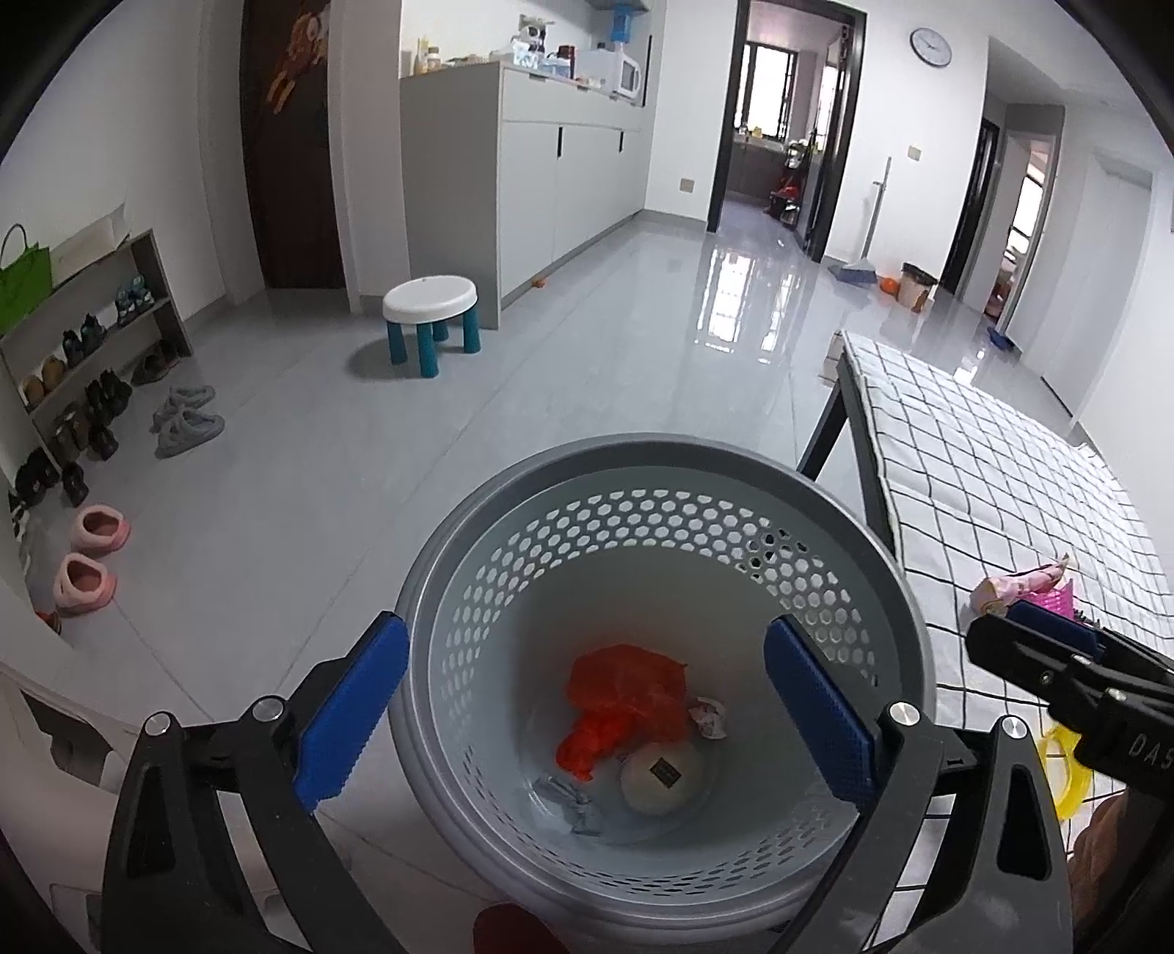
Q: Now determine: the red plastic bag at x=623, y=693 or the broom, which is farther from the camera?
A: The broom.
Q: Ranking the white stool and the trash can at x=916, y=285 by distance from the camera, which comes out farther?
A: The trash can.
